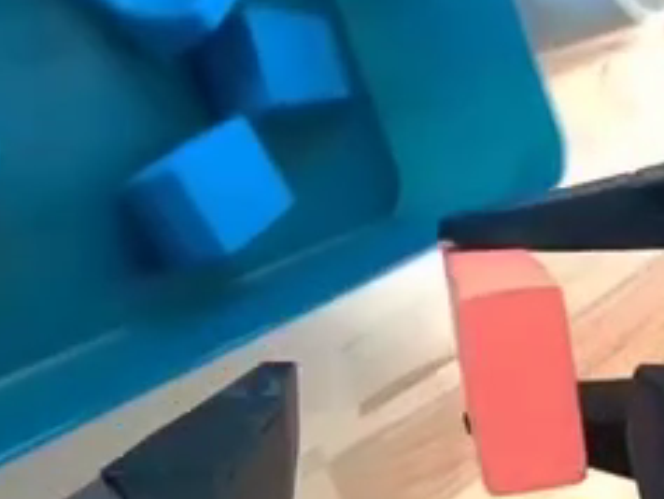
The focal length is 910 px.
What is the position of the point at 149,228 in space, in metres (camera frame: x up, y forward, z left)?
(0.006, 0.262, 0.051)

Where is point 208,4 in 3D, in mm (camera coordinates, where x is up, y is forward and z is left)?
(70, 262, 35)

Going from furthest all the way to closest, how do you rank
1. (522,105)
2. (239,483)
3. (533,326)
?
(522,105)
(533,326)
(239,483)

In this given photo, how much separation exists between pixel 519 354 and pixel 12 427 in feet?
0.413

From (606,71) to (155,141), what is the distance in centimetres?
27.9

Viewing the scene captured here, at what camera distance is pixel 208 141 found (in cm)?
25.3

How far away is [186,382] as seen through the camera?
0.873ft

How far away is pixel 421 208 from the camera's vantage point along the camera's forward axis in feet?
1.090

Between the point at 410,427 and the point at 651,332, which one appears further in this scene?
the point at 651,332

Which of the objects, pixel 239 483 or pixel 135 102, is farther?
pixel 135 102

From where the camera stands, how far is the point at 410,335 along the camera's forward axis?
33.0 cm

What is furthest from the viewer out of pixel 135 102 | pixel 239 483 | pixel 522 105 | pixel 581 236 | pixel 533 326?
pixel 522 105

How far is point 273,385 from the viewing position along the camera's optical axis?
9.8 cm

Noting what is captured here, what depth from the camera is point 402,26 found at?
32.6 centimetres

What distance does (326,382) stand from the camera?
30.0cm

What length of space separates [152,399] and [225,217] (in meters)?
0.055

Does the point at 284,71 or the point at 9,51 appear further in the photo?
the point at 284,71

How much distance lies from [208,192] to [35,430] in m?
0.077

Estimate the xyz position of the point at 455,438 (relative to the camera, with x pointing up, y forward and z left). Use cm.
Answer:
(-7.0, 33.4, -4.6)

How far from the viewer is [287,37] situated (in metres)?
0.288

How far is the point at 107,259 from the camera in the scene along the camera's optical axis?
0.257 metres

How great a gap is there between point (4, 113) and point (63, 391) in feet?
0.249

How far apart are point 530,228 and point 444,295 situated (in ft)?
0.586
